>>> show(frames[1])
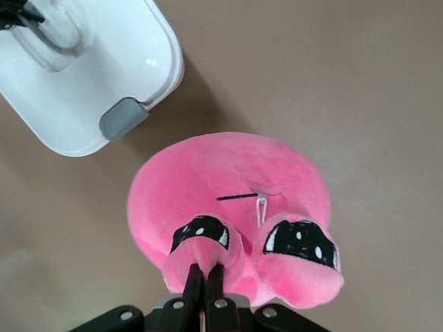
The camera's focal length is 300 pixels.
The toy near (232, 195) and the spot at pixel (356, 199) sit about 39.8 cm from each other.
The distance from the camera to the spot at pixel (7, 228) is 61.3 cm.
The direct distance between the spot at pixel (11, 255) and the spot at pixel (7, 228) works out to 6.3 cm.
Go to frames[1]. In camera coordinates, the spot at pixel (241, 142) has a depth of 23.4 cm.
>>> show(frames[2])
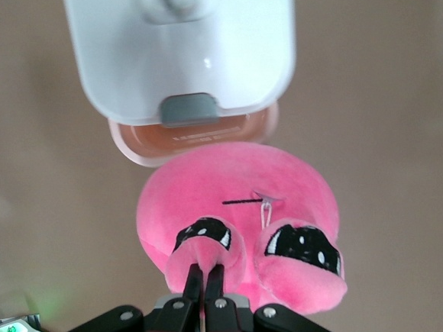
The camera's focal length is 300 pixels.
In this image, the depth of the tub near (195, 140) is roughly 45.8 cm.
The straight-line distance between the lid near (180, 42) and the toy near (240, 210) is 19.9 cm.
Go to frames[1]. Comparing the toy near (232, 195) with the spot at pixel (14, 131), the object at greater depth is the spot at pixel (14, 131).
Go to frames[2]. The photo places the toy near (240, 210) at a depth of 20.1 cm.
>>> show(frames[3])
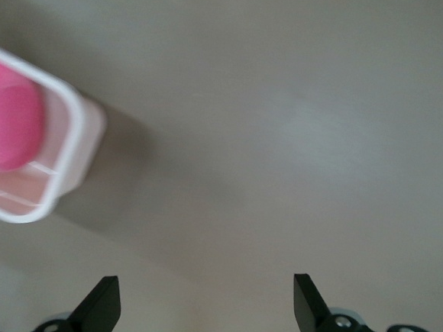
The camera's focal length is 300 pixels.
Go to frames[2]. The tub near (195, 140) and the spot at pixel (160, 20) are 18.9 cm apart.
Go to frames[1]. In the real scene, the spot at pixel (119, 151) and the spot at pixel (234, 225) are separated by 41.2 cm, point to point.
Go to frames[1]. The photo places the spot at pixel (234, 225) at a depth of 19.8 cm.
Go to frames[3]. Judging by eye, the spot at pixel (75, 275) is 62.5 cm from the camera.
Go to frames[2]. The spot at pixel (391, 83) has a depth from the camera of 52.1 cm.
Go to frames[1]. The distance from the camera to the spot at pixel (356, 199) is 52.7 cm.
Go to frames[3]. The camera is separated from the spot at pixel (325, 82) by 53.9 cm.
